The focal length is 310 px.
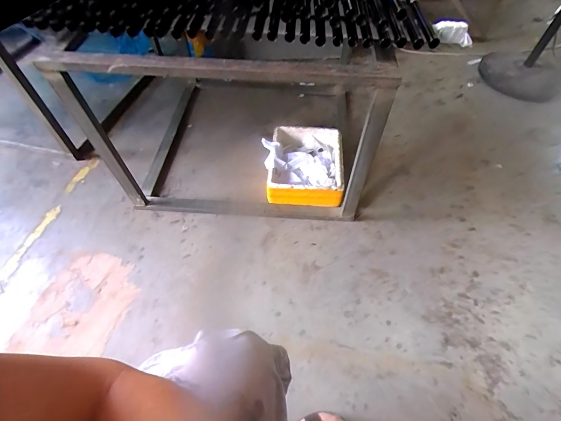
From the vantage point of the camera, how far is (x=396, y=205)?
1009 mm

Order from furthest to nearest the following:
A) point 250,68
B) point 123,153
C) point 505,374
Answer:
point 123,153
point 505,374
point 250,68

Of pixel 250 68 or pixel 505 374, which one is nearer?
pixel 250 68

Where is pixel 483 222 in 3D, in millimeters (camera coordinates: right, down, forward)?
(635, 38, 950)

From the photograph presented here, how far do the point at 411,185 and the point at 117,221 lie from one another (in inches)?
37.65

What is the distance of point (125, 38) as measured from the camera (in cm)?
58.3

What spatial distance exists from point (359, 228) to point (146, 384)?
76.3 centimetres

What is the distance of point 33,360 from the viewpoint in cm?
24.7

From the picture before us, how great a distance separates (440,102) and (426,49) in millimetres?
315

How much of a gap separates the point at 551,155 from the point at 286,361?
4.012 feet

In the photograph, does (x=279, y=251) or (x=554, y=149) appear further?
(x=554, y=149)

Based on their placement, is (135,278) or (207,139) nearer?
(135,278)

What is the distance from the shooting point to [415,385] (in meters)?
0.715

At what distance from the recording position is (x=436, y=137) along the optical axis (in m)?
1.184

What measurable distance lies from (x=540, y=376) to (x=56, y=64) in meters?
1.253

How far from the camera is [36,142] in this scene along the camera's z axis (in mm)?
1101

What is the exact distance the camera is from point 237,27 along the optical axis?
1.904 ft

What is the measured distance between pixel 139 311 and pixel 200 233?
10.23 inches

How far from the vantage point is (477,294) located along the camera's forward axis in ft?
2.707

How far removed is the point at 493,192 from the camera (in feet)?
3.354

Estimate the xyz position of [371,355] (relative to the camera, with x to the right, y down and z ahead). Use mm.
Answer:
(222, 352, 748)

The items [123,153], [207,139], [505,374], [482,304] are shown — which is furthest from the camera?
[207,139]

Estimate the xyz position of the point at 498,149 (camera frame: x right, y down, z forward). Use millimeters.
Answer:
(826, -233, 1143)
